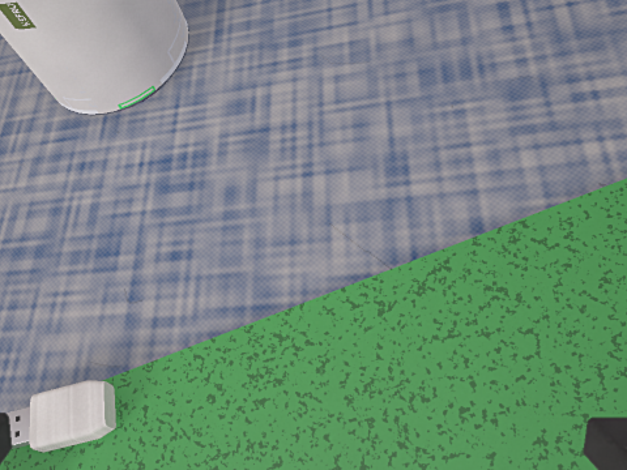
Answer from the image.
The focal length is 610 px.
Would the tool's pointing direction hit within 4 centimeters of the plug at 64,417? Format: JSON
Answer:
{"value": false}
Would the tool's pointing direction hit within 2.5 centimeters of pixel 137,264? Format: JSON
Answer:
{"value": false}
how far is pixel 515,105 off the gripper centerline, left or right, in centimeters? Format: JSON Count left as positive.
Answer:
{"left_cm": -8.8}
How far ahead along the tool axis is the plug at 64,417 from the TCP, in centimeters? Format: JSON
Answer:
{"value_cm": 8.9}
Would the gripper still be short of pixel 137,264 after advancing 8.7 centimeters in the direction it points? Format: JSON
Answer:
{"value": true}
